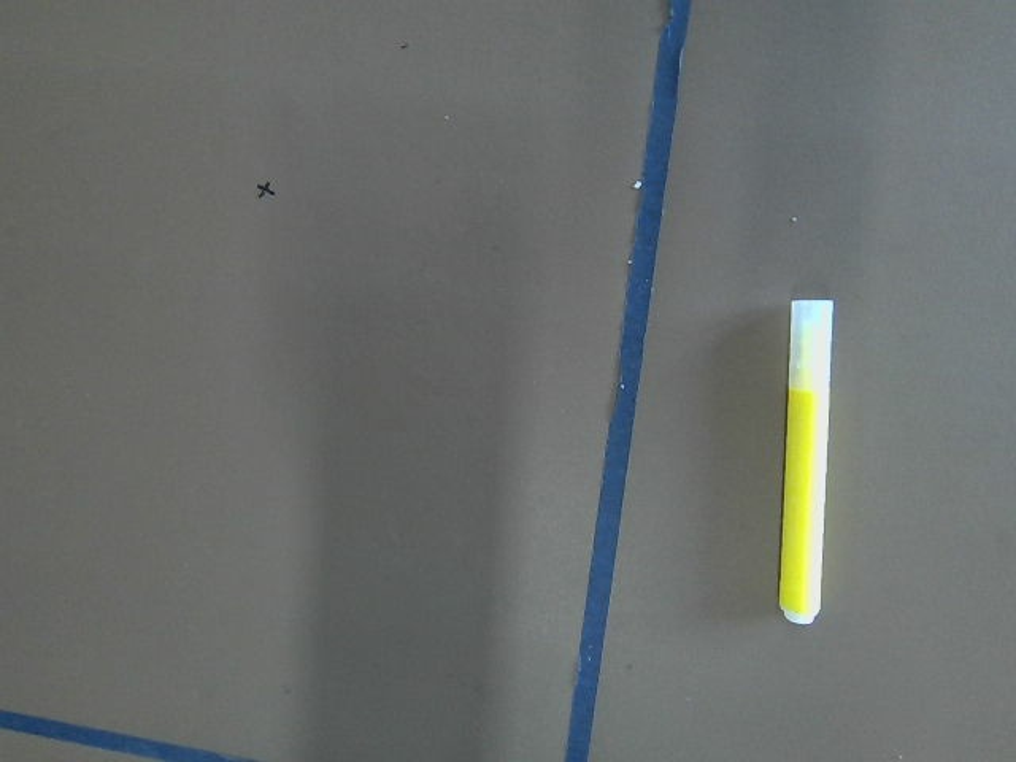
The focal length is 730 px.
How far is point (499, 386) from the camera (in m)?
0.314
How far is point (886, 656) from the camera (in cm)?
30.6
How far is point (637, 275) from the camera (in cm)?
30.2
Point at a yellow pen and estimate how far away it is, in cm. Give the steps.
Pixel: (810, 313)
Opposite edges: (799, 623), (812, 301)
Apparent size = √((812 − 799)² + (623 − 301)²) = 322 px
Physical size ≈ 13.1 cm
Depth = focal length × physical size ÷ apparent size = 730 × 13.1 ÷ 322 = 29.7 cm
